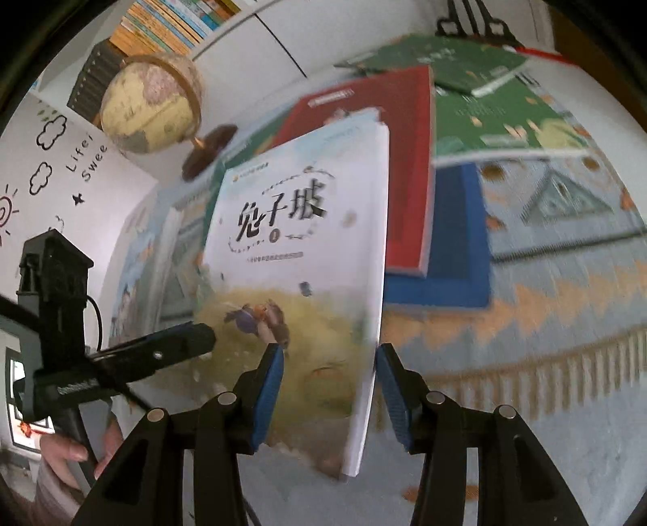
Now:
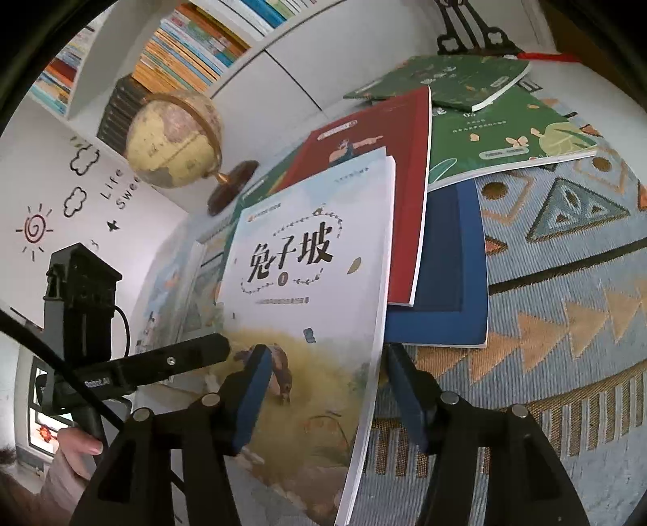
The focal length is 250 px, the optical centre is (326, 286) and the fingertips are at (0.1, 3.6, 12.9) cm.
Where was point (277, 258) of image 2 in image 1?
[267, 215]
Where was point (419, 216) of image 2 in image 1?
[425, 188]
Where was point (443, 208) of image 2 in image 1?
[448, 184]
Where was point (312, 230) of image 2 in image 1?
[303, 187]
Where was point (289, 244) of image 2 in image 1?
[279, 202]
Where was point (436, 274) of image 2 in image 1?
[441, 244]
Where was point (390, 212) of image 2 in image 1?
[384, 173]
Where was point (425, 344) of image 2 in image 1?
[432, 306]
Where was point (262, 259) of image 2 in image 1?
[251, 217]
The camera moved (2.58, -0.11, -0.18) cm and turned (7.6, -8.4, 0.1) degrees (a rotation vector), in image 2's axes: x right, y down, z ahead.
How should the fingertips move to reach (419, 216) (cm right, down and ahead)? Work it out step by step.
Match in image 1: (425, 188)
Lens distortion: too large to triangulate
Estimated depth: about 12.4 cm
Right of the camera: about 5.0 cm
Down from the camera: about -3.8 cm
From the fingertips = (right, down, depth) - fingertips = (5.0, -3.8, 12.4) - (0.1, 3.6, 12.9) = (4.9, -7.4, -0.5) cm
If I closed now, would that point be between the fingertips? no
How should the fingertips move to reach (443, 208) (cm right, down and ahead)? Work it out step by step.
Match in image 1: (448, 184)
Lens distortion: too large to triangulate
Estimated depth: about 13.1 cm
Right of the camera: about 6.9 cm
Down from the camera: about -4.6 cm
From the fingertips = (right, down, depth) - fingertips = (6.9, -4.6, 13.1) - (0.1, 3.6, 12.9) = (6.8, -8.2, 0.2) cm
If I closed now, would that point be between the fingertips? no
